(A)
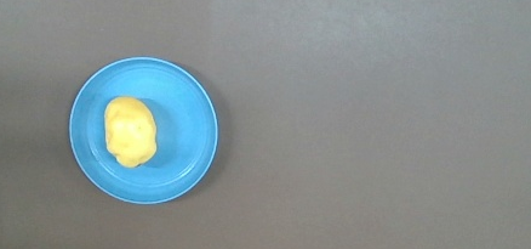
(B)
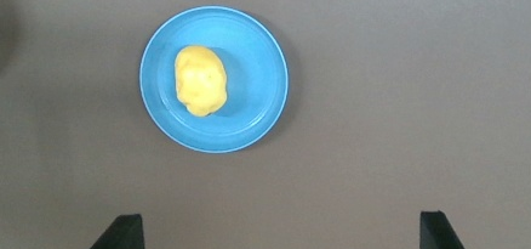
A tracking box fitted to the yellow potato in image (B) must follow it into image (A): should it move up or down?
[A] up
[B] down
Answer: B
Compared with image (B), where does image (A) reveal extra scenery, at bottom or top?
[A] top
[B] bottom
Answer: A
